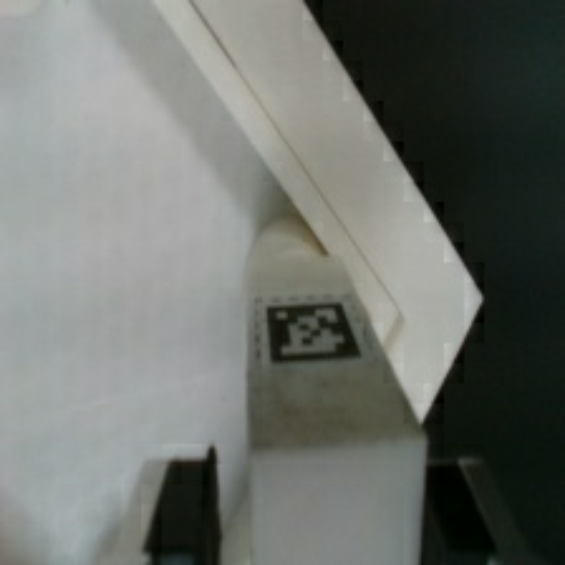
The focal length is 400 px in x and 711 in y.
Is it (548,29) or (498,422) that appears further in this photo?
(498,422)

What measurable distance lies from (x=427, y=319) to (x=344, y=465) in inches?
3.27

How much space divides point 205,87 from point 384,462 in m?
0.10

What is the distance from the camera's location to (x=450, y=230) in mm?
164

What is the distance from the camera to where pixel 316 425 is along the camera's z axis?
68 mm

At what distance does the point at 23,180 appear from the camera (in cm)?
14.1

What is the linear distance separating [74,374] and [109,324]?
18mm

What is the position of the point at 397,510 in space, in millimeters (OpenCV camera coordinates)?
(19, 22, 68)

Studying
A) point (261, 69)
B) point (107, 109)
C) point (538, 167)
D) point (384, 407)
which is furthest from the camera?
point (538, 167)

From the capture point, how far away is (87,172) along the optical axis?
0.468 ft

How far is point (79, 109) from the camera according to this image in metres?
0.14

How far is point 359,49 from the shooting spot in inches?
5.84

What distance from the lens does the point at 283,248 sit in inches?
5.34

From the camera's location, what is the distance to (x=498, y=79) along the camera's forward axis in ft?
0.51

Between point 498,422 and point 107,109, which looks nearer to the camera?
point 107,109

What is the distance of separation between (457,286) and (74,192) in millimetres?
136

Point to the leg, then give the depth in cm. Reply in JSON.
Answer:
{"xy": [316, 404], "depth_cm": 7.2}

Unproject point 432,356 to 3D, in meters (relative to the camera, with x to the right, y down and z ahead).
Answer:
(0.051, 0.016, 0.140)
